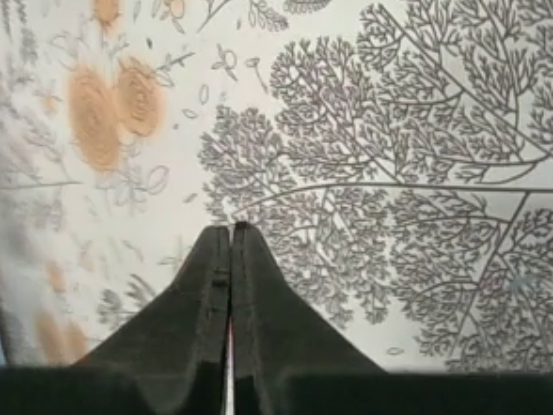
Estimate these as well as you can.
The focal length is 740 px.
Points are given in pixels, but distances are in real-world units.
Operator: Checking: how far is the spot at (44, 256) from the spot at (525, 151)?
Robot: 297 millimeters
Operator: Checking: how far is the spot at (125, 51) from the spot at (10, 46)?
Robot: 113 millimeters
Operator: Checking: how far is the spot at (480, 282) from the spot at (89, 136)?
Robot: 191 millimeters
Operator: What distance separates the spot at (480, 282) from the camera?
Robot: 175 millimeters
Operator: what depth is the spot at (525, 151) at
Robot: 156 millimeters
